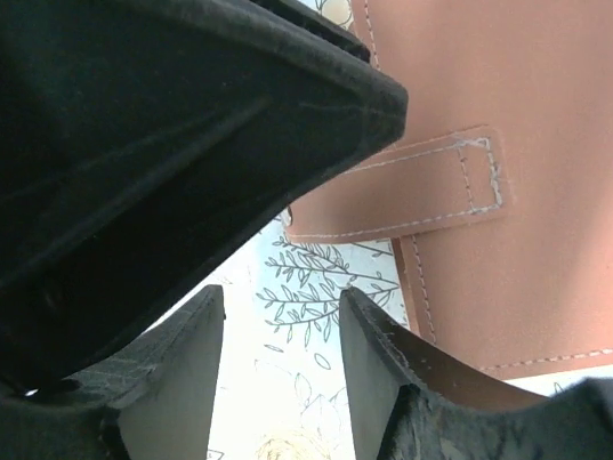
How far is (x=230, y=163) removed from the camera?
0.077 meters

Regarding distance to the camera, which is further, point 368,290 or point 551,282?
point 368,290

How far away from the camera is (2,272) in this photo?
5.9 cm

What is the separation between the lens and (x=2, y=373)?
66mm

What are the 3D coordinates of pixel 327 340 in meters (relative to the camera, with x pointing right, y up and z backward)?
(0.007, -0.039, -0.176)

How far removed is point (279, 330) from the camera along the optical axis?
7.12 inches

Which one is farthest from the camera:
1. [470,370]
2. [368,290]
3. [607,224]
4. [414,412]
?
[368,290]

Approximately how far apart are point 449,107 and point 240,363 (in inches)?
4.73

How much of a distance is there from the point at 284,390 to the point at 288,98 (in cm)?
13.5

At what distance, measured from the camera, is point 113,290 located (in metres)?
0.078

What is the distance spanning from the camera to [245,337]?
186 millimetres

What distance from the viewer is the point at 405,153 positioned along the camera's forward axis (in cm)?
13.0

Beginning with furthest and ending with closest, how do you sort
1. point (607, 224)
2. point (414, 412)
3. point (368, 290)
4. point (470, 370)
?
point (368, 290) > point (607, 224) > point (470, 370) > point (414, 412)

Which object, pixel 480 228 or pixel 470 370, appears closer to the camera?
pixel 470 370

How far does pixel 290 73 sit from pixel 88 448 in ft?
0.180

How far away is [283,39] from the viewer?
0.069 m

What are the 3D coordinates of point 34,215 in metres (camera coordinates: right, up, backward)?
(-0.034, 0.002, -0.060)

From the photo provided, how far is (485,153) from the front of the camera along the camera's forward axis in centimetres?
12.3

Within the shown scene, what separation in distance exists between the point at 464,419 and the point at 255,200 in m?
0.053

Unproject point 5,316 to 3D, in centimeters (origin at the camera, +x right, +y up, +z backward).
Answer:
(-4.0, -1.1, -6.2)

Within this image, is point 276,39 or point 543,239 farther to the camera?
point 543,239

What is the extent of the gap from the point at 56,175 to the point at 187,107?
0.74 inches

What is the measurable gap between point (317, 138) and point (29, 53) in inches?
1.87
